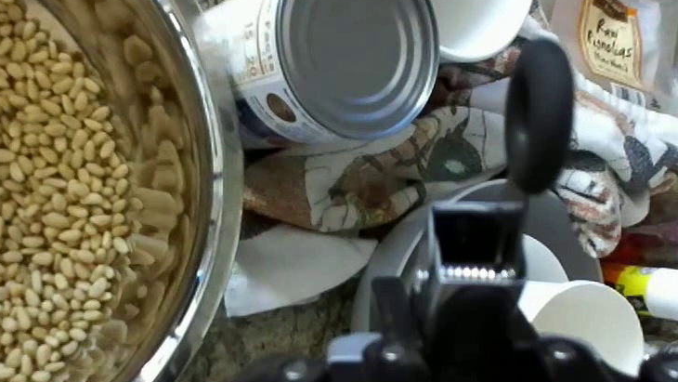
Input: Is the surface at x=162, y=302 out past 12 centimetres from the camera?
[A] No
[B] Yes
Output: B
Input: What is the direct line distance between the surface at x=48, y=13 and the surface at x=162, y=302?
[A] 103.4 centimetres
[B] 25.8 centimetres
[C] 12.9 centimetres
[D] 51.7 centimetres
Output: C
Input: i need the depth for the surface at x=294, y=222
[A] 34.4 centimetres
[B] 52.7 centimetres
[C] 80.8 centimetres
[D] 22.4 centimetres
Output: A
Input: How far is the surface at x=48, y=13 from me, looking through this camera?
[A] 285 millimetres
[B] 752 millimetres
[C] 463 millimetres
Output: A
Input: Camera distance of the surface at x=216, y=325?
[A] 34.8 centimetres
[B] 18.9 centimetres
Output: A
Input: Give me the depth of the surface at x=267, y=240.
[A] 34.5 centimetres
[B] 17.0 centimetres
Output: A
